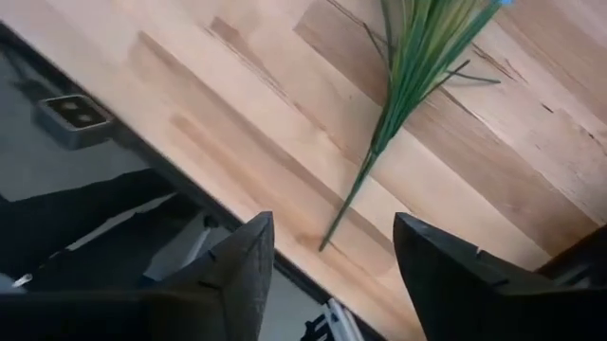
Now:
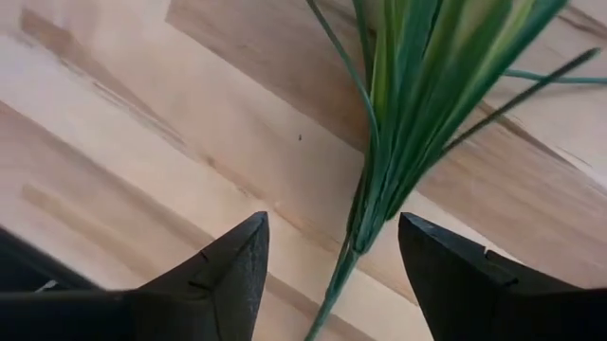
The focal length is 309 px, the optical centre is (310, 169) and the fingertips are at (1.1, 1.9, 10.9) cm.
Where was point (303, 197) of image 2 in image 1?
[347, 130]
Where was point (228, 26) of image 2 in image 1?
[324, 37]
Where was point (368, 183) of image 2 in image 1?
[384, 118]
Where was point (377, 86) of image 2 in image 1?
[393, 71]
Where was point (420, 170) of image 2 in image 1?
[407, 113]
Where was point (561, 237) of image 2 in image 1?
[476, 159]
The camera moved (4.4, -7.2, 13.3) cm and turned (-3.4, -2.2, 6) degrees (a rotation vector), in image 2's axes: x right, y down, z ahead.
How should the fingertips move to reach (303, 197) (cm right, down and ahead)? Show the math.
Same point in image 1: (347, 130)
Lens distortion: small
Without the rotation = (347, 130) rotated by (3.4, 2.2, -6) degrees = (354, 107)
Parallax in y = 107 − 197 = -90 px
Pixels from centre = 107 − 169 = -62 px
Depth = (focal length × move down − pixels from centre × move ahead) / parallax = (309 × (-7.2) − (-62) × 13.3) / (-90) = (-2224.8 − (-824.6)) / (-90) = -1400.2 / (-90) = 15.6 cm
Right of the camera = (x − centre x) × depth / focal length = (303 − 310) × 15.6 / 309 = -0.4 cm
Down from the camera = (y − centre y) × depth / focal length = (197 − 169) × 15.6 / 309 = 1.4 cm
From the fingertips = (right, down, depth) − fingertips = (-0.4, 1.4, 15.6) − (1.1, 1.9, 10.9) = (-1.5, -0.5, 4.7) cm
Between the fingers? no
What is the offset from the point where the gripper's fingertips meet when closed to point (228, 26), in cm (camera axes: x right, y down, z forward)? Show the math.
Same point in image 1: (324, 37)
Lens distortion: small
Without the rotation = (324, 37) rotated by (3.4, 2.2, -6) degrees = (321, 13)
Parallax in x = 321 − 228 = 93 px
Pixels from centre = 321 − 310 = 11 px
Depth = (focal length × move right − pixels from centre × move ahead) / parallax = (309 × 4.4 − 11 × 13.3) / 93 = (1359.6 − 146.3) / 93 = 1213.3 / 93 = 13.0 cm
Right of the camera = (x − centre x) × depth / focal length = (228 − 310) × 13.0 / 309 = -3.4 cm
Down from the camera = (y − centre y) × depth / focal length = (26 − 169) × 13.0 / 309 = -6.0 cm
From the fingertips = (right, down, depth) − fingertips = (-3.4, -6.0, 13.0) − (1.1, 1.9, 10.9) = (-4.5, -7.9, 2.1) cm
Between the fingers? no
